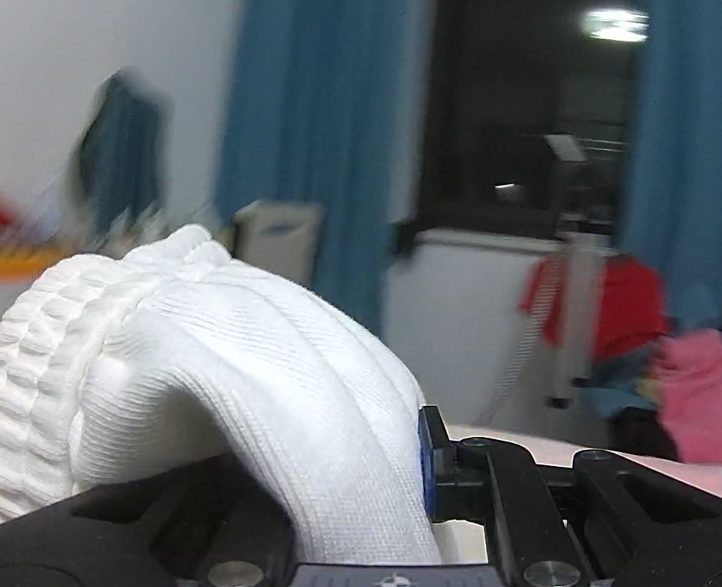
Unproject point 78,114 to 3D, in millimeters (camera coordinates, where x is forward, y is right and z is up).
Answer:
(1452, -892, 550)

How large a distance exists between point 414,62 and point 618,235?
3.064 ft

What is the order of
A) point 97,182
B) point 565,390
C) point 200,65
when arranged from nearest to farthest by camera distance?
1. point 565,390
2. point 97,182
3. point 200,65

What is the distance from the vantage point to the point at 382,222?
70.06 inches

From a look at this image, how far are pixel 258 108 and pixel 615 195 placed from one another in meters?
1.314

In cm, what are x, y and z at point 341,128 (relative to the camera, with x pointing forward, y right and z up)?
(180.7, -7.2, 57.0)

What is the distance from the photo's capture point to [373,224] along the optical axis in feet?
5.880

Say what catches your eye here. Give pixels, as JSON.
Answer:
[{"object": "white ribbed knit garment", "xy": [189, 385]}]

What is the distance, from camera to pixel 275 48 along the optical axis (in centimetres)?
189.8

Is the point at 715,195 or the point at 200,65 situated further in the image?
the point at 200,65

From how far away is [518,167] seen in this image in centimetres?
172.3

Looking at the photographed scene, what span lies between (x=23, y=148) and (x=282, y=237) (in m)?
0.830

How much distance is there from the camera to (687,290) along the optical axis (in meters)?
1.353

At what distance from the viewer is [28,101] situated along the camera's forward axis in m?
1.282

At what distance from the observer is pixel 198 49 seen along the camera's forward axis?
1.828 metres

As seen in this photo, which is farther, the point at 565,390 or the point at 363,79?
the point at 363,79

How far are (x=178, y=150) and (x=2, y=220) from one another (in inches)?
31.28

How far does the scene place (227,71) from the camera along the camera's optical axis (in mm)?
1994
